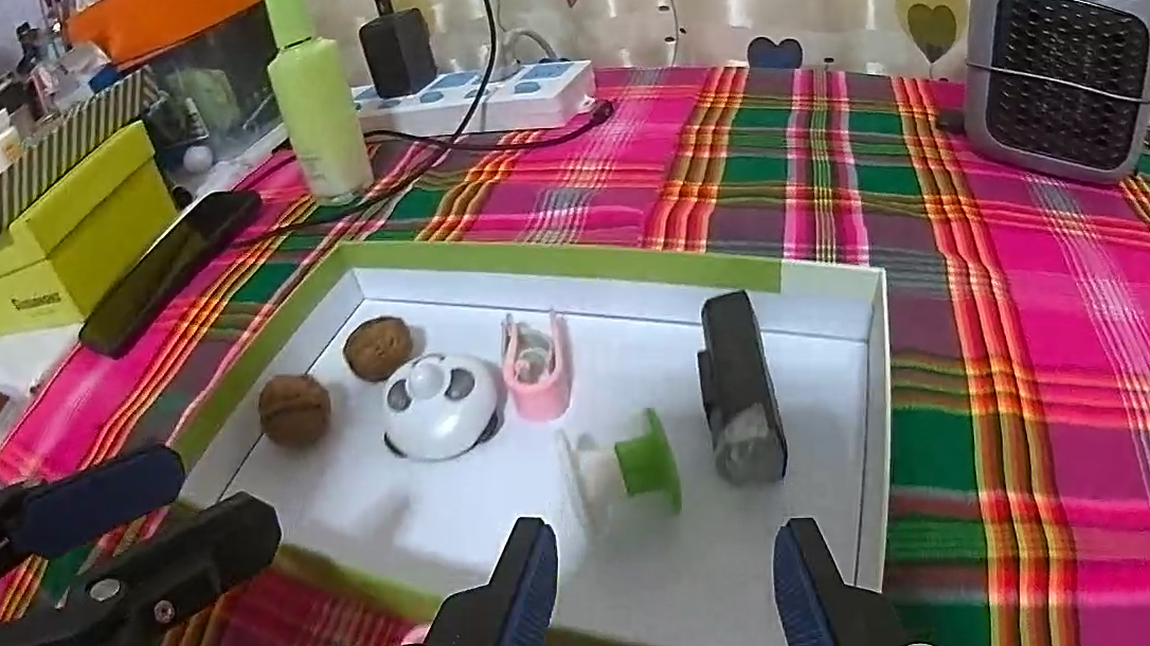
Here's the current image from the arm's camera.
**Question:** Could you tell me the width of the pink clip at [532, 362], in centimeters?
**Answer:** Maybe 2.5 centimeters.

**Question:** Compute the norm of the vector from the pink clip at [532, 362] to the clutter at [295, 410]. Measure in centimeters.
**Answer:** roughly 9.4 centimeters

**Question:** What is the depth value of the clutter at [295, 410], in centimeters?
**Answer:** I'd say 22.0 centimeters.

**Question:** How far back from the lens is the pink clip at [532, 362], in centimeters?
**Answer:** Its depth is about 23.2 centimeters.

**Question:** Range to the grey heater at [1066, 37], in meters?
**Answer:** I'd say 0.269 meters.

